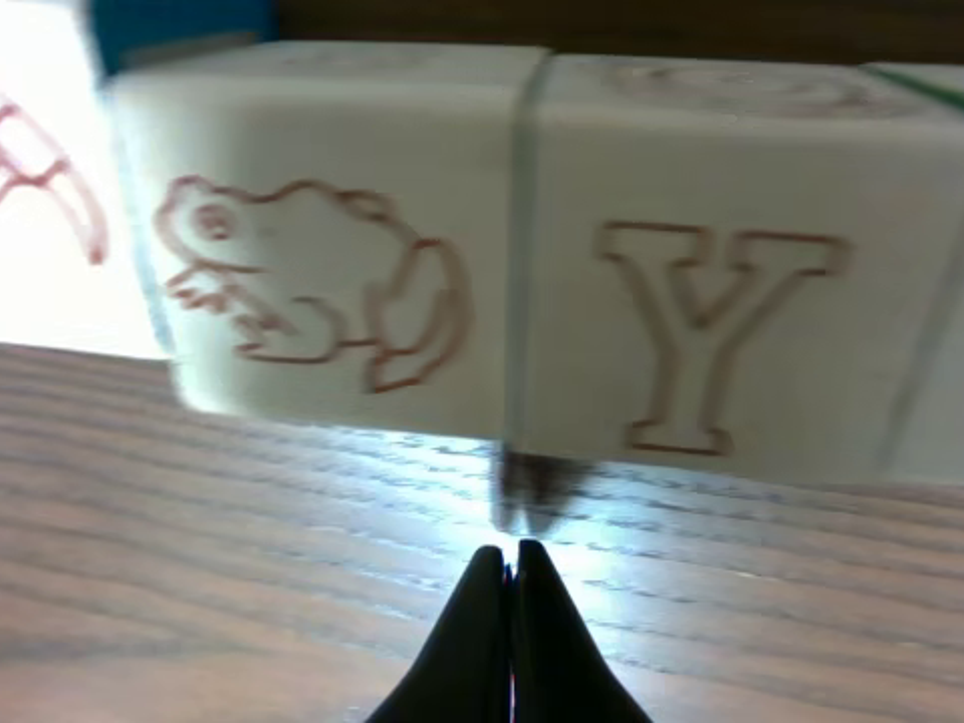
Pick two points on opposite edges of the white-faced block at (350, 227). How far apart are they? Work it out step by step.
Physical size ≈ 2.9 cm
Edges: (136, 208), (508, 242)
Size in the image = √((508 - 136)² + (242 - 208)²) = 374 px
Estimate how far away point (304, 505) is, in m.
0.104
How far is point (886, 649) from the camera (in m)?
0.103
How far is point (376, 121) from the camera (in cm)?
4.4
